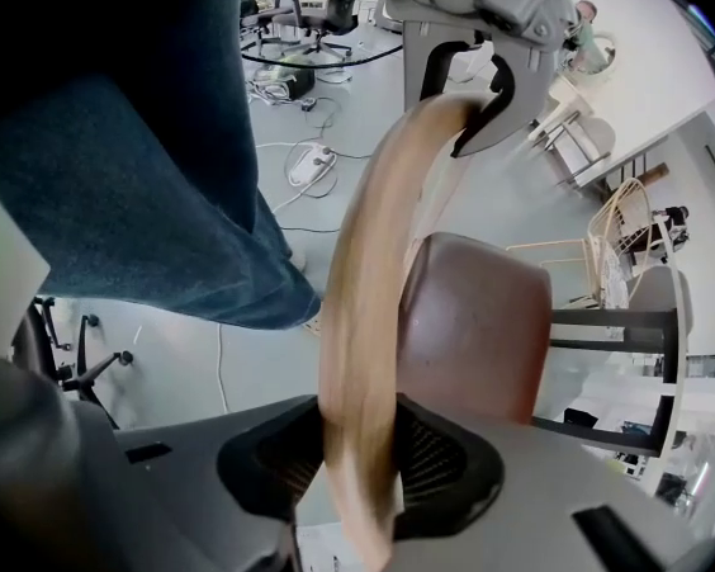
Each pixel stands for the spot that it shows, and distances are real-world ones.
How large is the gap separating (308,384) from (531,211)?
5.621 ft

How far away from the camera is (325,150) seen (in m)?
0.83

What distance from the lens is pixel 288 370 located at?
64.2 cm

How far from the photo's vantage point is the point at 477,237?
0.88 metres

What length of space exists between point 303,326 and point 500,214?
121.7cm

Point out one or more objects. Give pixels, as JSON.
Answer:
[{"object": "seat", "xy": [477, 324]}, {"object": "rail", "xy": [368, 305]}]

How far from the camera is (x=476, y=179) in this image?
0.97 meters

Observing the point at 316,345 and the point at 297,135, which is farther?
the point at 297,135

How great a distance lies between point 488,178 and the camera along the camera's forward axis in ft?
3.29

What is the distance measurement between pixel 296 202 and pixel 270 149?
39.4 cm

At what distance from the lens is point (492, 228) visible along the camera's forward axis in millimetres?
912

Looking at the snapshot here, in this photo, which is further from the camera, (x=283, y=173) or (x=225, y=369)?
(x=283, y=173)

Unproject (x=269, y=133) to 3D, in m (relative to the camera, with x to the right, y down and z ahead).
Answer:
(-0.487, -0.848, 0.863)

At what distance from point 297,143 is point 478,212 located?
102.9 centimetres

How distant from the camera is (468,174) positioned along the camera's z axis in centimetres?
97.3

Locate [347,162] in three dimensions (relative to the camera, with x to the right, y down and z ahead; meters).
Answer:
(-0.049, -0.608, 0.864)

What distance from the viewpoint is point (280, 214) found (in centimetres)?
77.3
